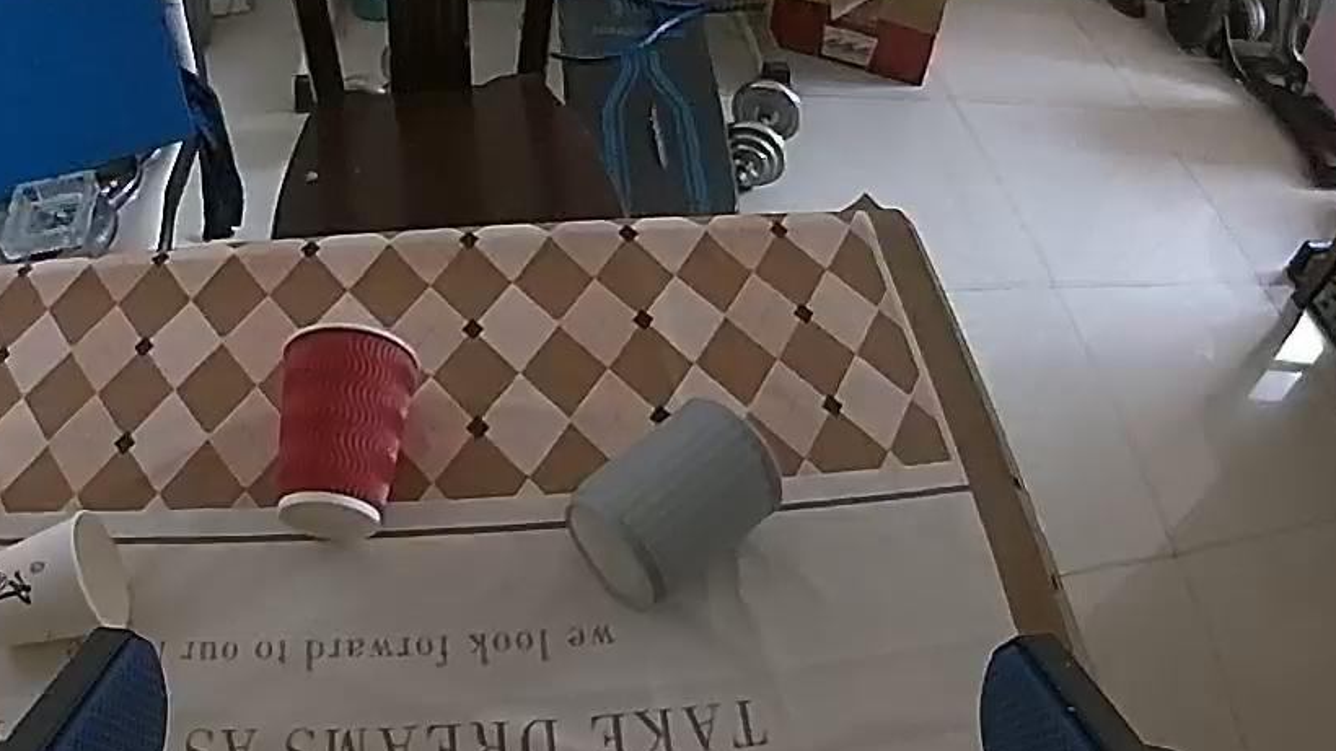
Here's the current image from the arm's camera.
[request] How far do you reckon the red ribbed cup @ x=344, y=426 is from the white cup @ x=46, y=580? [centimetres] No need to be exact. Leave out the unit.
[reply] 20
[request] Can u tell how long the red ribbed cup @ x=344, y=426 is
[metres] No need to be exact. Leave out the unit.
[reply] 0.13
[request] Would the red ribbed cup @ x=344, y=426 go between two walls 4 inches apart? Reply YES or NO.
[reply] YES
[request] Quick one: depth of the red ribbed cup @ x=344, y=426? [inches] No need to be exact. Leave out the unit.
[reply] 23
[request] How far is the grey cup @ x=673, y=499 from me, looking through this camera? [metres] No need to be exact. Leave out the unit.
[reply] 0.54
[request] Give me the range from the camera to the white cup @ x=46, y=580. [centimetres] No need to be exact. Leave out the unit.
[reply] 50
